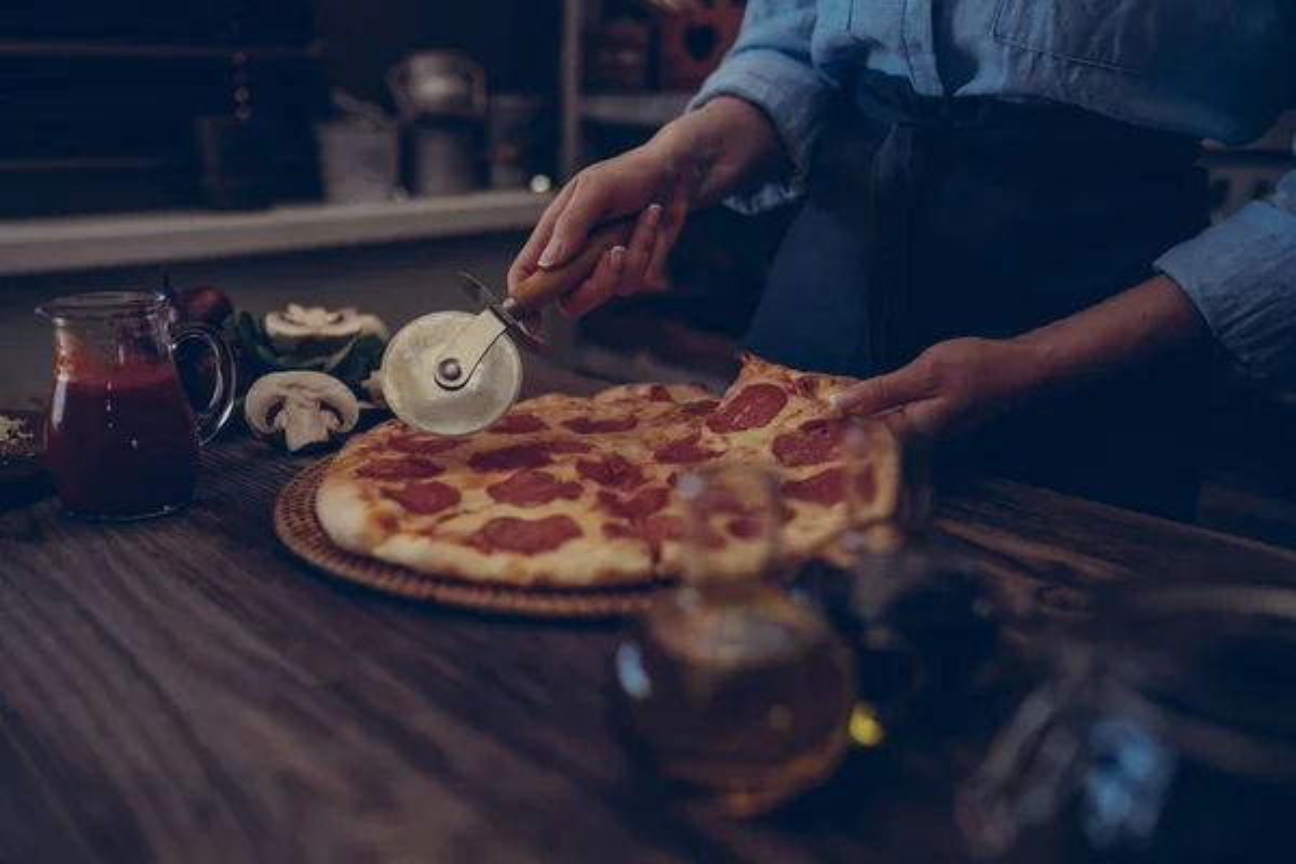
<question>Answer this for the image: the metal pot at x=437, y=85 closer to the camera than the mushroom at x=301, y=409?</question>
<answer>No.</answer>
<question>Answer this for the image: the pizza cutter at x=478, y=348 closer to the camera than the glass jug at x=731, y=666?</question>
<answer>No.</answer>
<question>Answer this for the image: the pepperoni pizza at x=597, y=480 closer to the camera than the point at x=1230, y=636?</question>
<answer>No.</answer>
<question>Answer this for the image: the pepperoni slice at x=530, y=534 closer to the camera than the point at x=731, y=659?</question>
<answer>No.</answer>
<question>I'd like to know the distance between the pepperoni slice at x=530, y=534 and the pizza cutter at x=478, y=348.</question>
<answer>15.6 centimeters.</answer>
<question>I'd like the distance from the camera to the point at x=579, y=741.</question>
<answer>69.3 centimeters.</answer>
